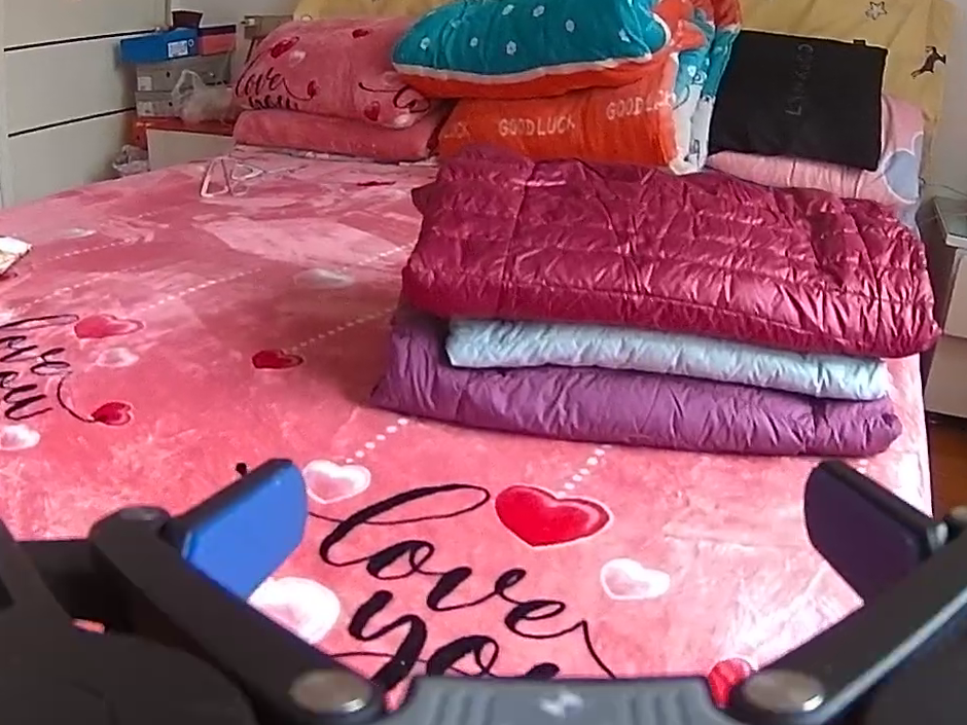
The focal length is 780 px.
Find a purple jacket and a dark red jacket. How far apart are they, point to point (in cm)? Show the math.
Purple jacket: pixel (637, 405), depth ≈ 66.0 cm
Dark red jacket: pixel (668, 246), depth ≈ 66.0 cm
Gap in the image plane ≈ 13.9 cm
Depth gap = 66.0 − 66.0 = 0.0 cm
Distance = √(gap in the image plane² + depth gap²) = √(13.9² + 0.0²) = 13.9 cm
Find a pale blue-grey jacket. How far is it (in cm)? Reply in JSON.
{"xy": [668, 354], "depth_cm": 65.4}
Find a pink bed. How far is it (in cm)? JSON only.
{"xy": [81, 349], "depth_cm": 75.0}
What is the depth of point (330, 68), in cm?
172.8
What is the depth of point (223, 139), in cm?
207.9
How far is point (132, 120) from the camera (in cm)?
241.5
